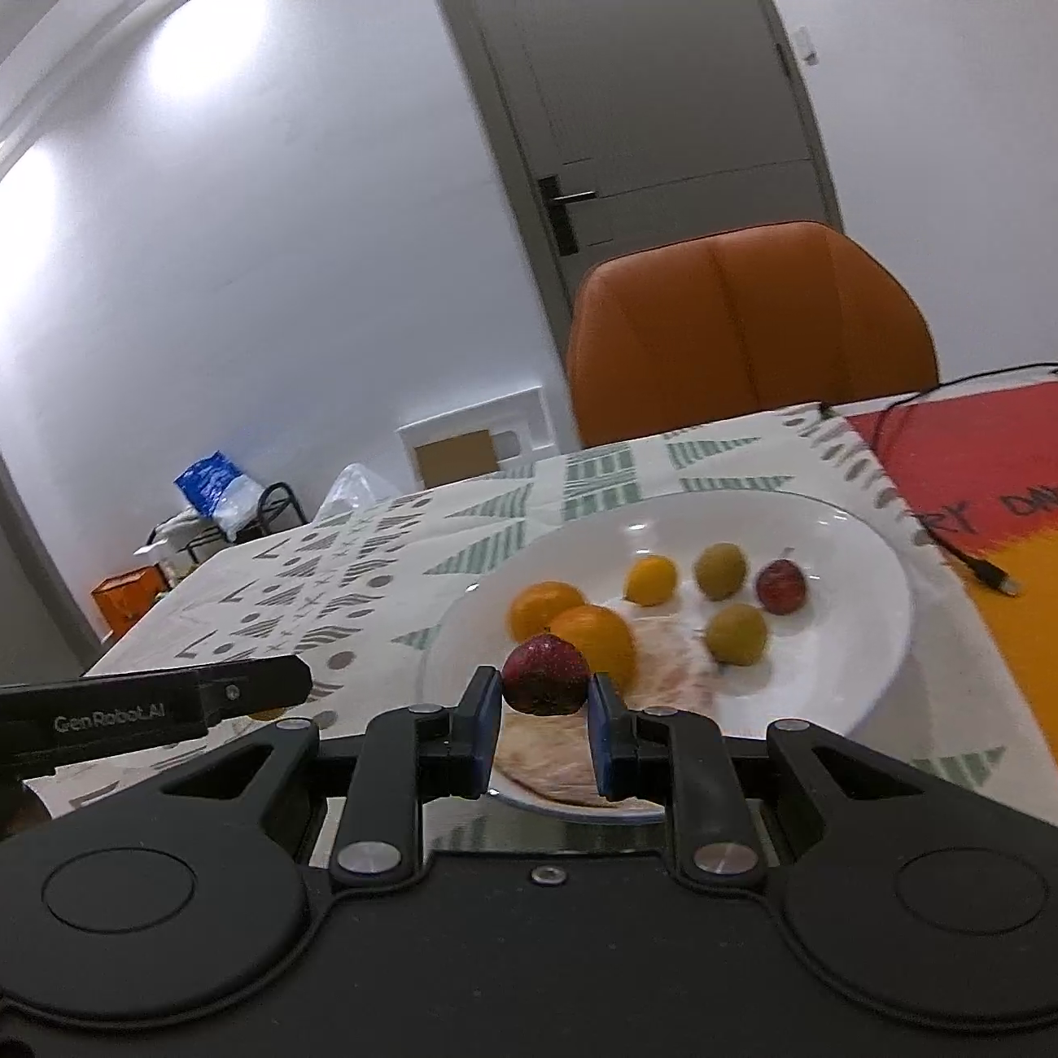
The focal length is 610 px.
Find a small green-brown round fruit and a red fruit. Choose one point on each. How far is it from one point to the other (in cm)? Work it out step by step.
Small green-brown round fruit: at (736, 633), depth: about 23.3 cm
Red fruit: at (547, 674), depth: about 13.6 cm
Difference across the image: about 7.6 cm
Depth difference = 23.3 - 13.6 = 9.7 cm
Straight-line distance = sqrt(difference across the image^2 + depth difference^2) = sqrt(7.6^2 + 9.7^2) = 12.3 cm
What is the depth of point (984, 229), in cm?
75.4
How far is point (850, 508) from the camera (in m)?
0.311
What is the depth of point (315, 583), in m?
0.466
